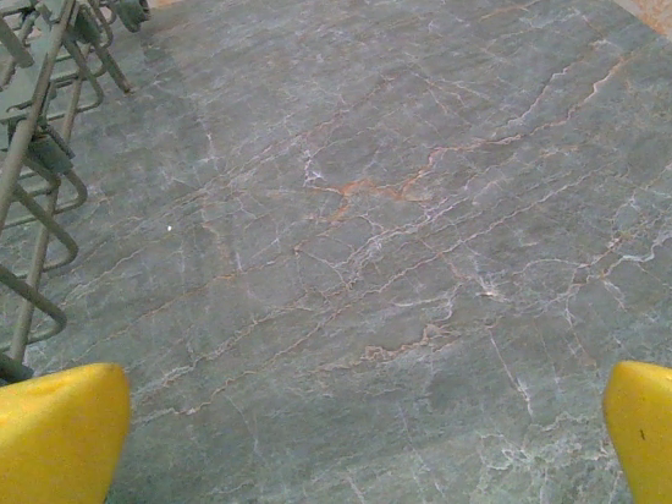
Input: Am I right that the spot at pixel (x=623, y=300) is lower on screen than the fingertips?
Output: No.
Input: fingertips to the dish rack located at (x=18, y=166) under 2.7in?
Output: No.
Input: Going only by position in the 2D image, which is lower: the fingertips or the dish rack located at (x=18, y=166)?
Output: The fingertips.
